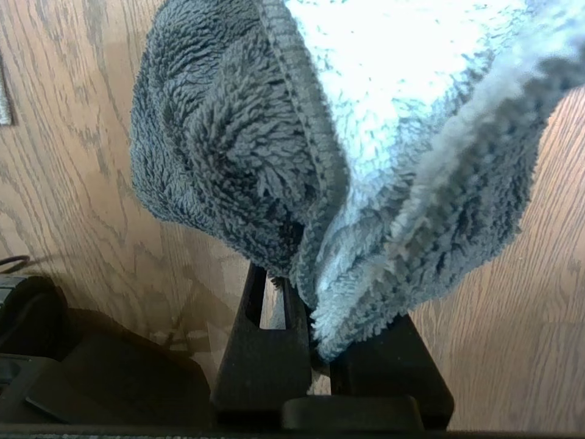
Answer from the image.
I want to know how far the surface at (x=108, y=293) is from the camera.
52.7 cm
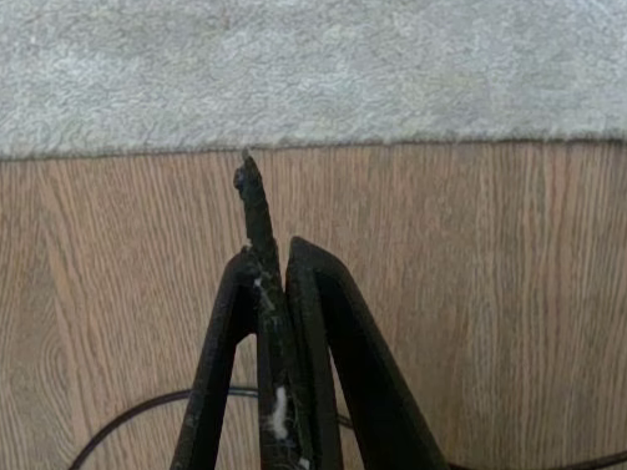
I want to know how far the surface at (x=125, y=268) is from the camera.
49.2 cm
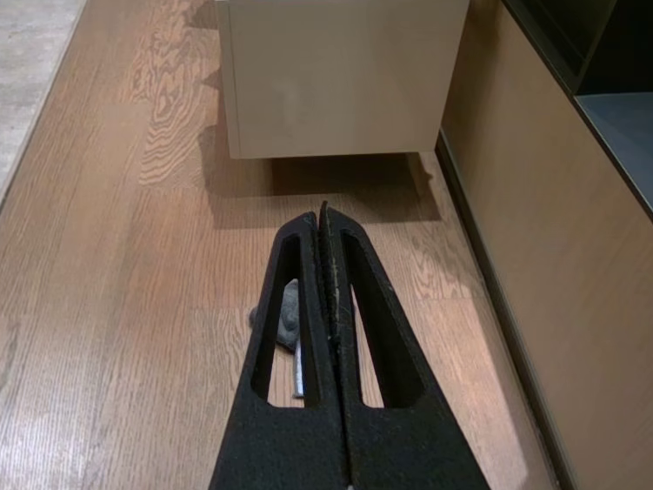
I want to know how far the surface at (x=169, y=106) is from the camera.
133.2 cm
